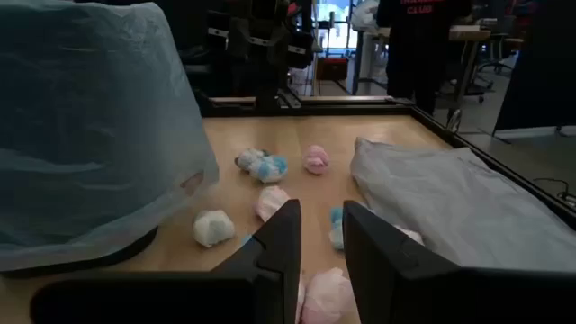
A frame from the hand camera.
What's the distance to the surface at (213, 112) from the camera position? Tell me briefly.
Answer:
746mm or so.
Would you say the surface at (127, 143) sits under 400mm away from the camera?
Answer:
yes
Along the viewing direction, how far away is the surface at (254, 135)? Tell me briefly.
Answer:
The surface at (254, 135) sits about 645mm away.
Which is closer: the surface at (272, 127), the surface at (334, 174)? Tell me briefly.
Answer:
Pretty sure it's the surface at (334, 174).
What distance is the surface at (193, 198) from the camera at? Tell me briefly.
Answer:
Approximately 362mm.
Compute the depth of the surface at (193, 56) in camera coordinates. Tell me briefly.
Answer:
Close to 1089mm.
